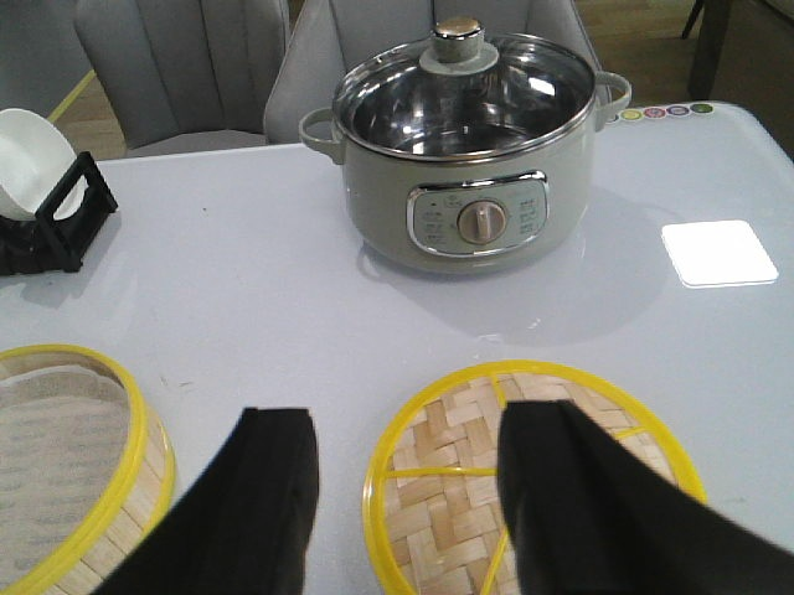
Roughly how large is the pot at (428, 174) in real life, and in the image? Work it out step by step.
Actual size ≈ 25.2 cm
Edges: (335, 95), (587, 197)
Size in pixels = √((587 - 335)² + (197 - 95)²) = 272 px
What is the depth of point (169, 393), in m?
0.52
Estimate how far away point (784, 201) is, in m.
0.62
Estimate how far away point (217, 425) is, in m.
0.49
